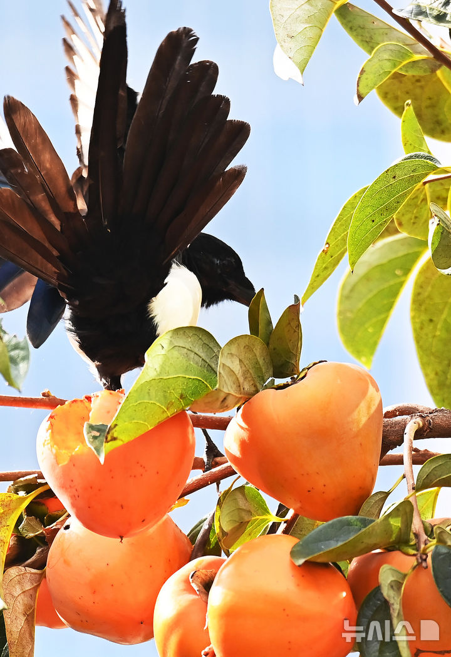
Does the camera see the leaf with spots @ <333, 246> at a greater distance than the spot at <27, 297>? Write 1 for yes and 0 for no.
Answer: 0
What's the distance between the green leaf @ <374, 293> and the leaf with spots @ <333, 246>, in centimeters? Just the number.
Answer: 12.2
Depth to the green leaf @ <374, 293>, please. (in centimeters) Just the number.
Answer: 64.5
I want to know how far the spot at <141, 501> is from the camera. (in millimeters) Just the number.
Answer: 410
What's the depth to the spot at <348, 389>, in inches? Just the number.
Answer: 16.0
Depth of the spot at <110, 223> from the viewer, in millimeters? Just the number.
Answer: 721
